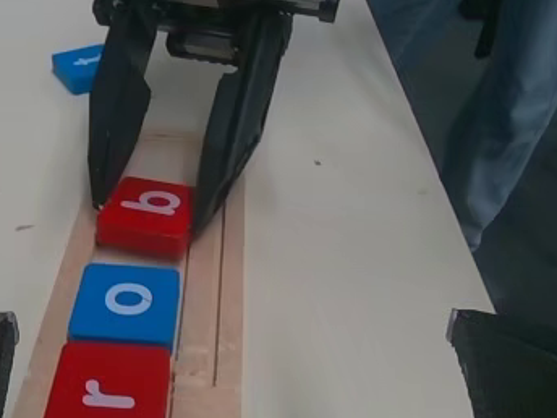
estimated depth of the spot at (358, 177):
10.9 inches
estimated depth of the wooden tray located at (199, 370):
7.0 inches
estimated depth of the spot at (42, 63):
13.1 inches
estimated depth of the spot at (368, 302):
8.6 inches
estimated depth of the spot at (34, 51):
13.5 inches
